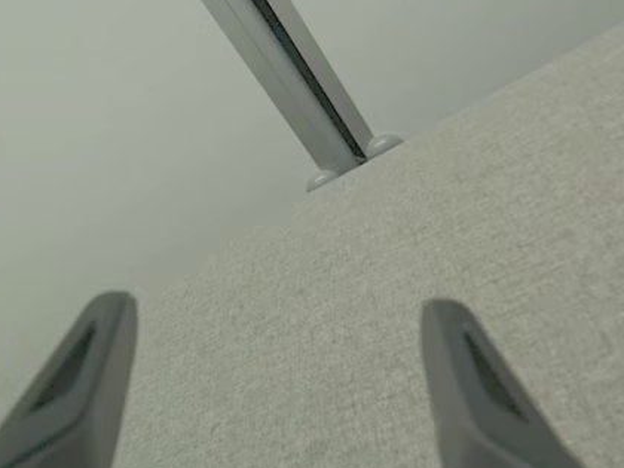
[request] What's the distance to pixel (223, 70) from the camera position (inches)?
[reply] 26.3 in
[request] How far does pixel (482, 51) sit from pixel (155, 92) (inches)?
[reply] 11.8 in
[request] the depth at pixel (299, 428) (inches)?
[reply] 10.2 in
[request] Find the depth of pixel (211, 79). Use inches.
[reply] 26.5 in
[request] Estimate the distance from the camera to pixel (155, 92). Use inches.
[reply] 26.8 in
